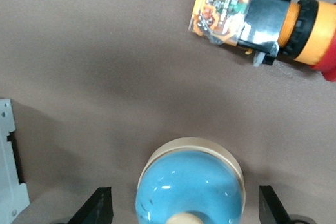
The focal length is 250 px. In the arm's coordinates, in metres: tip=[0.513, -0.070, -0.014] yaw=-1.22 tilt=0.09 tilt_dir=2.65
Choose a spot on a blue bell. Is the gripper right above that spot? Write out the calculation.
Blue bell: at (190, 202)
Going straight down, the gripper lands at: (184, 190)
Offset right in the image ~ 0.008 m
Offset up in the image ~ 0.017 m (as if seen from straight overhead; perspective puts the point's pixel below the landing spot)
Image right, in the arm's axes = (cos(yaw), sin(yaw)) = (cos(-1.22), sin(-1.22)) = (0.344, -0.939)
Image up, in the arm's axes = (-sin(yaw), cos(yaw)) = (0.939, 0.344)
Move = offset right * image right + offset up * image up = 0.008 * (0.344, -0.939) + 0.017 * (0.939, 0.344) = (0.019, -0.002) m
Goal = tip + move = (0.513, -0.070) + (0.019, -0.002) = (0.532, -0.072) m
Distance to move = sqrt(0.019**2 + (-0.002)**2) = 0.019 m
Lined up (within 0.02 m)? 0.019 < 0.02, so yes
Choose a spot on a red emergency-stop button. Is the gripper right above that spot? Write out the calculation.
Red emergency-stop button: at (284, 28)
Going straight down, the gripper lands at: (184, 190)
Offset right in the image ~ 0.051 m
Offset up in the image ~ 0.099 m
Image right, in the arm's axes = (cos(yaw), sin(yaw)) = (cos(-1.22), sin(-1.22)) = (0.344, -0.939)
Image up, in the arm's axes = (-sin(yaw), cos(yaw)) = (0.939, 0.344)
Move = offset right * image right + offset up * image up = 0.051 * (0.344, -0.939) + 0.099 * (0.939, 0.344) = (0.111, -0.014) m
Goal = tip + move = (0.513, -0.070) + (0.111, -0.014) = (0.624, -0.084) m
Distance to move = sqrt(0.111**2 + (-0.014)**2) = 0.112 m
Lined up (within 0.02 m)? 0.112 >= 0.02, so no
